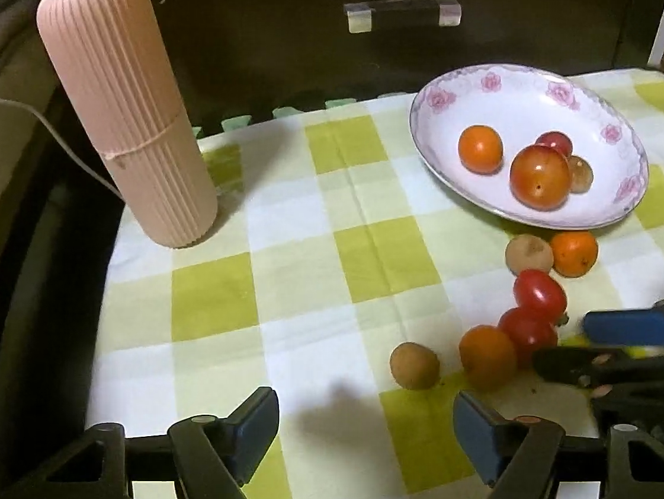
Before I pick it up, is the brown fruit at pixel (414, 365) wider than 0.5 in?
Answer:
yes
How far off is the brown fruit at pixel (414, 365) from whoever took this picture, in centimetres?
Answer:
roughly 22 cm
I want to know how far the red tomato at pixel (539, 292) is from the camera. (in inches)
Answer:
roughly 9 in
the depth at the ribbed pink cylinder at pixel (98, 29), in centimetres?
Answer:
roughly 15 cm
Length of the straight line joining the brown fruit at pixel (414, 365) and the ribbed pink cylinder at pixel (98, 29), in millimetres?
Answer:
roughly 228 mm
